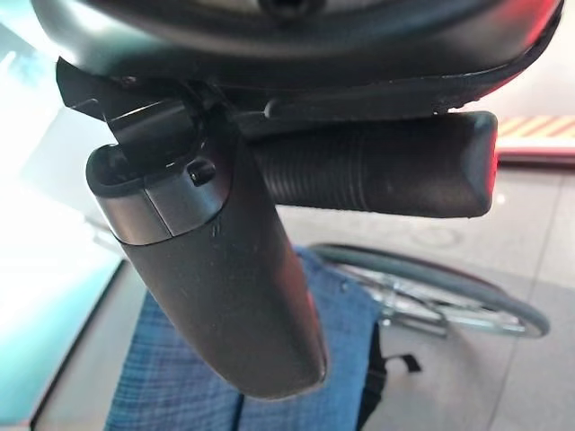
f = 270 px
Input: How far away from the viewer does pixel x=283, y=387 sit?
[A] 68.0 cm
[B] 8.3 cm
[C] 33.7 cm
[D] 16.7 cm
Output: [B]
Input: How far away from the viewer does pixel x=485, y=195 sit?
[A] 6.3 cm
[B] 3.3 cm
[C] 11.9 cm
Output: [A]
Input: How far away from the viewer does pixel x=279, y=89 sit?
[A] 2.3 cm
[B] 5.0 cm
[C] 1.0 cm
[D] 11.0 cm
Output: [B]
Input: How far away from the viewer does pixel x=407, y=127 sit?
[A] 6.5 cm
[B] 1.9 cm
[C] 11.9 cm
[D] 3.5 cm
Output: [A]
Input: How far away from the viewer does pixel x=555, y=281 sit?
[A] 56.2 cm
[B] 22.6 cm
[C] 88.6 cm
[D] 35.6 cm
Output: [A]
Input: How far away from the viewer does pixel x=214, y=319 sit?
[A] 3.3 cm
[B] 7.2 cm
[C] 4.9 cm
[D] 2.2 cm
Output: [B]
